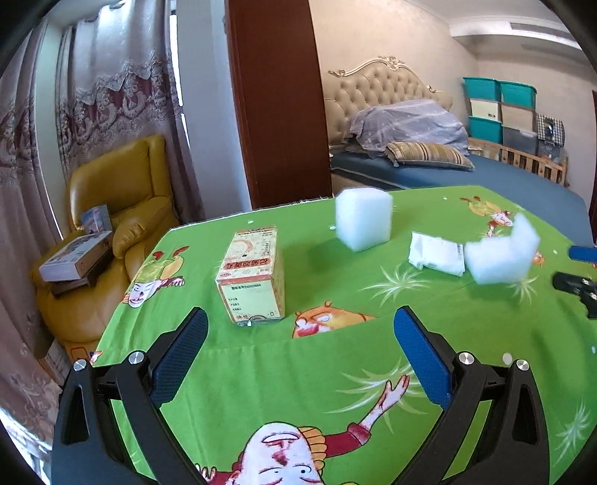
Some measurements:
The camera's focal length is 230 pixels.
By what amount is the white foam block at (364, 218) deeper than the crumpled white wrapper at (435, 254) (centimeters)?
~4.5 cm
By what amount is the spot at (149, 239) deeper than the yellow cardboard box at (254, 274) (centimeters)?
~60.7 cm
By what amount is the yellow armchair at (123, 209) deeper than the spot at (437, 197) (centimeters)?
~67.8 cm
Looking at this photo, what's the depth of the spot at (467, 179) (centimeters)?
~95.7 cm
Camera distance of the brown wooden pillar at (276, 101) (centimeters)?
~57.6 cm
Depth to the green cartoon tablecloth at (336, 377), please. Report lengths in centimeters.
~15.0 cm
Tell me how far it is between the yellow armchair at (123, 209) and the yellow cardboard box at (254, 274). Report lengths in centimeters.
~141.7 cm
